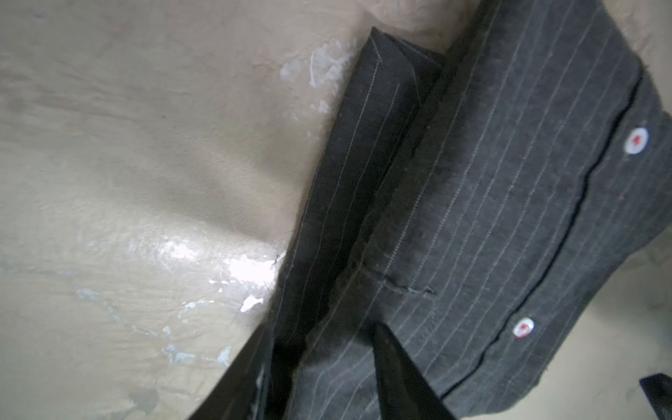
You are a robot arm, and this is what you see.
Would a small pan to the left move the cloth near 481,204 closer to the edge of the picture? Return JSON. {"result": "yes"}
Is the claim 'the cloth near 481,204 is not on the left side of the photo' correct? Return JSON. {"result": "yes"}
